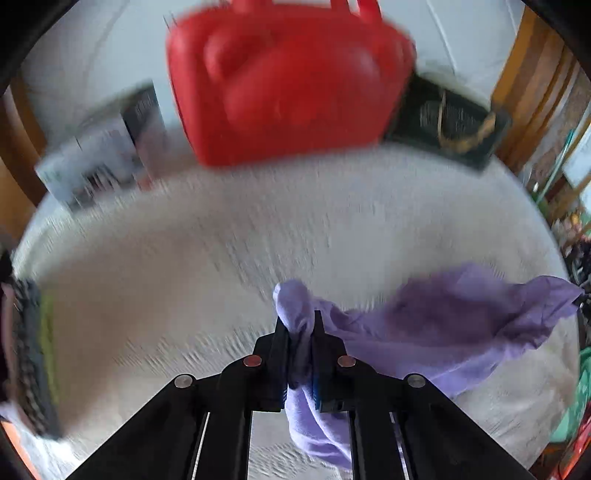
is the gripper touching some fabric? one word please yes
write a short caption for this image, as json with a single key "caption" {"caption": "a robot gripper holding a purple cloth over a round, pale-covered surface"}
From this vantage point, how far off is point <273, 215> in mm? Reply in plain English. 254 mm, roughly.
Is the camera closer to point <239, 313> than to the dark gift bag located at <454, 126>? yes
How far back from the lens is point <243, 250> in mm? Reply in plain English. Around 231 mm.
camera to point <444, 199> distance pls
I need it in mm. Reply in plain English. Somewhere near 286 mm.
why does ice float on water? water expands as it freezes, so ice is less dense than liquid water.
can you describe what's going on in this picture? a black two-fingered gripper is holding a piece of soft cloth over a round surface with a pale, wrinkled cover. a shiny moulded case, a small box and a dark item with a cord handle sit towards the far edge, and some folded fabrics are stacked on the left.
